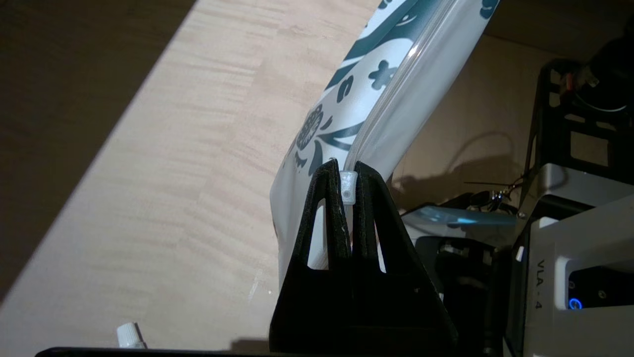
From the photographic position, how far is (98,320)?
187mm

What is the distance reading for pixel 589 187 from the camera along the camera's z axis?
1.460ft

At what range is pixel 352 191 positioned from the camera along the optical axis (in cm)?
11.0

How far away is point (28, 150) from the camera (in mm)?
224

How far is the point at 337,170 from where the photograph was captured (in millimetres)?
114

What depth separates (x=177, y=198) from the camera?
219mm

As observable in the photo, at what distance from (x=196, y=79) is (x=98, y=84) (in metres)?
0.075

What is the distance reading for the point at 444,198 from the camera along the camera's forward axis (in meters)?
1.044

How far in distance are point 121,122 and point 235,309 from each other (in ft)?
0.528

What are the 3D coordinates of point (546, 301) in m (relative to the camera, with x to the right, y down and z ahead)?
(0.266, 0.141, 0.372)

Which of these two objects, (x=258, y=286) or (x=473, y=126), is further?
(x=473, y=126)

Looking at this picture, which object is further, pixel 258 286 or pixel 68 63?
pixel 68 63

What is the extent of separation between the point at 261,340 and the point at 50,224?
0.154 meters

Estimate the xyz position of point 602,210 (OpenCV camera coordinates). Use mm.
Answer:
(296, 32, 334)

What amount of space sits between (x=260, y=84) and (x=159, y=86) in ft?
0.257

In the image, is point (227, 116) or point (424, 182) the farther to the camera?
point (424, 182)

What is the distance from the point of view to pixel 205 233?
21.1 centimetres

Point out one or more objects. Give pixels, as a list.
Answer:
- small clear zipper slider (348,187)
